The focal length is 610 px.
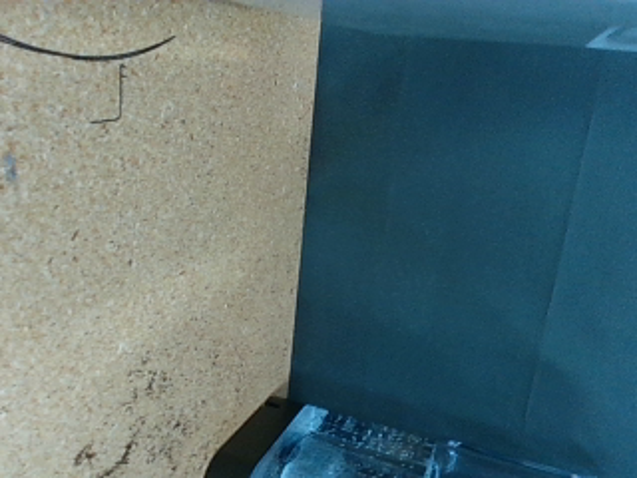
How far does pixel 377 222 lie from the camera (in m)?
0.470

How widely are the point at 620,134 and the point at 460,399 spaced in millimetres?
228

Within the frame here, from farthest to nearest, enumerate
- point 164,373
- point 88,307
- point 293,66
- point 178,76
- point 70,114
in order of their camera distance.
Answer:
1. point 293,66
2. point 164,373
3. point 178,76
4. point 88,307
5. point 70,114

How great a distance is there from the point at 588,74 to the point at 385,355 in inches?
10.04

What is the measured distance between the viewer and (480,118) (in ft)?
1.399

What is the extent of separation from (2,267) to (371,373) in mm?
343

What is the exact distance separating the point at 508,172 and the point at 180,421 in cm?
26.9

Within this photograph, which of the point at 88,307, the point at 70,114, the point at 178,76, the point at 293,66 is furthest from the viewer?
the point at 293,66

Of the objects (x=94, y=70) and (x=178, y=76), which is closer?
(x=94, y=70)

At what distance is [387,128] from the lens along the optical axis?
45.3cm

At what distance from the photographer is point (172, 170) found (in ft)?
0.982

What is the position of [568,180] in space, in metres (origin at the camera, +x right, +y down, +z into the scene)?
(0.161, -0.038, 0.411)

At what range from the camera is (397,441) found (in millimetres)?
459

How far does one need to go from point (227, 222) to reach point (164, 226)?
0.221 ft

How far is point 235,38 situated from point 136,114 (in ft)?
0.311

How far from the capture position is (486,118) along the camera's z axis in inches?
16.73

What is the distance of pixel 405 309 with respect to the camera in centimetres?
47.8

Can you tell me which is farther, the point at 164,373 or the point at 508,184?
the point at 508,184

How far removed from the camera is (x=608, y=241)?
410 millimetres

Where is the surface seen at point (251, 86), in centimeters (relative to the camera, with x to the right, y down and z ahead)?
(-4.5, -8.9, 36.4)

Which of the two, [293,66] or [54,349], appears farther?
[293,66]

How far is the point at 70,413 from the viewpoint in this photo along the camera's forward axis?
0.261 metres

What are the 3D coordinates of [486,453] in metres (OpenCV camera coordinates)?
(0.126, 0.173, 0.488)
